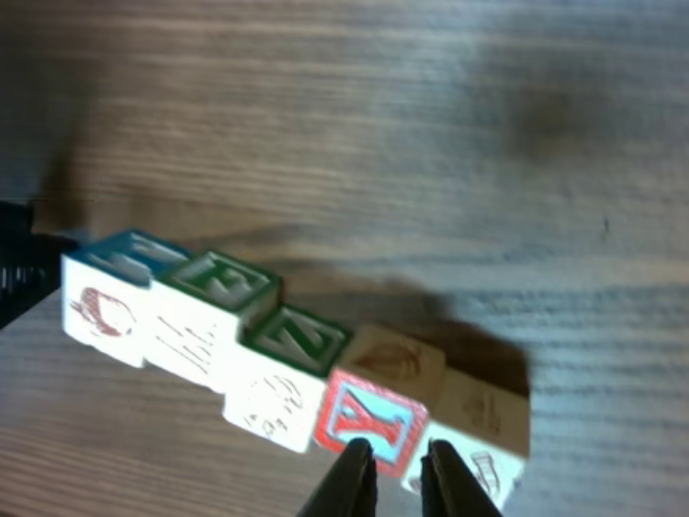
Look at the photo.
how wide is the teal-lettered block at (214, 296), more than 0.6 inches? Yes
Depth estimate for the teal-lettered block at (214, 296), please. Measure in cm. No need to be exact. It's about 15 centimetres away.
